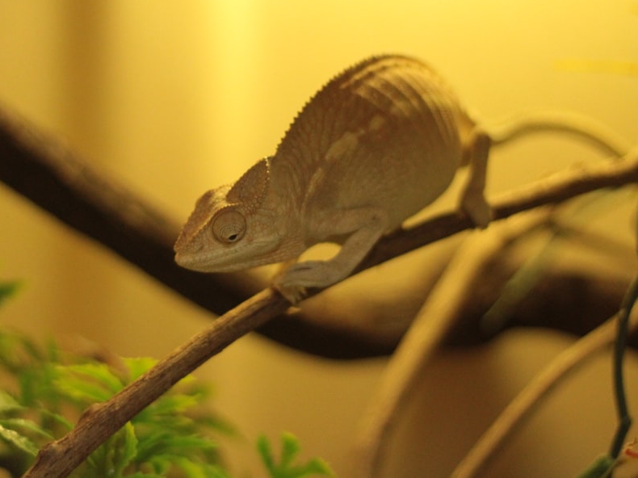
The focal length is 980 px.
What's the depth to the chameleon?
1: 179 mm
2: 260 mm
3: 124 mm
2
